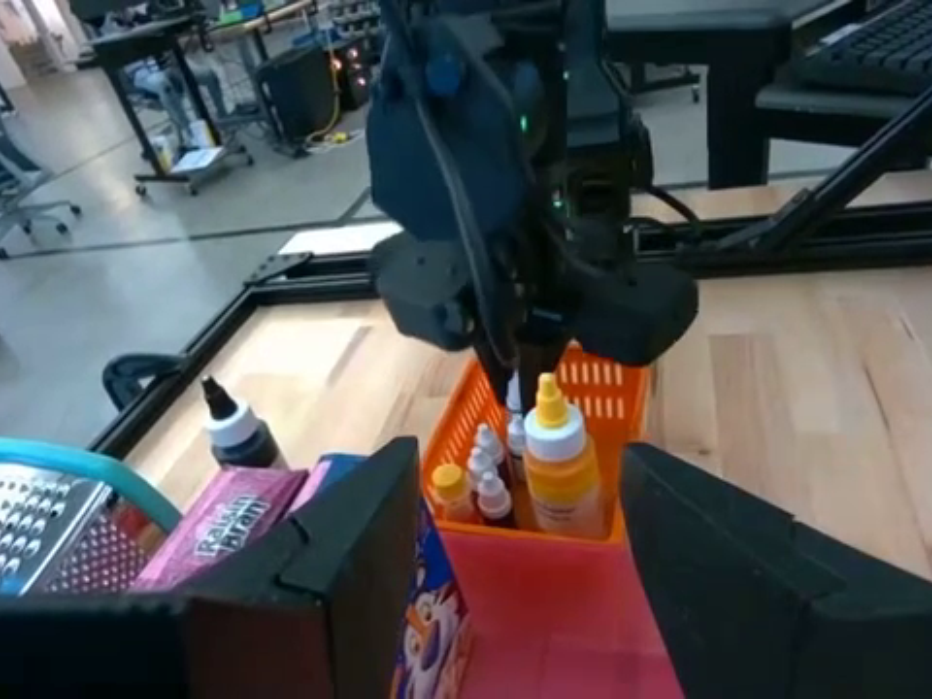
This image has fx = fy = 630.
Which should be considered farther from the gripper's fingertips, the small bottle at (560, 465) or the tiny bottle at (494, 503)? tiny bottle
What lateral direction should the gripper take to retreat from the black cap at (222, 406)? right
If the gripper moves 9 cm forward, will its fingertips overshoot the black cap at (222, 406)? Reply YES or NO. NO
